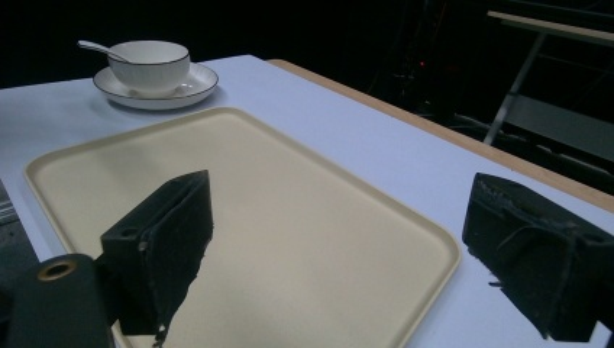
1. Let me check the distance from the bowl at (149, 64) to the white saucer at (194, 81). Answer in centimeters.
about 9.9 cm
2. Let me check the distance from the point at (569, 189) to the point at (581, 100). Answer in centimeters.
about 160.3 cm
3. Let me check the distance from the point at (338, 302) to the point at (480, 238). Answer in centimeters.
about 18.1 cm
4. Let me check the distance from the point at (453, 148) to the point at (160, 134). Answer in centimeters.
about 42.3 cm
5. If I'm looking through this camera, how far away is the white saucer at (194, 81)? Answer in centimeters.
about 52.3 cm
6. Of the bowl at (149, 64) and the point at (480, 238), which has the smaller depth?
the point at (480, 238)
7. i need the depth for the point at (219, 318)
Answer in centimeters.
about 22.1 cm
8. In terms of depth, which comes first from the camera: the point at (338, 302) or the point at (569, 189)?
the point at (338, 302)
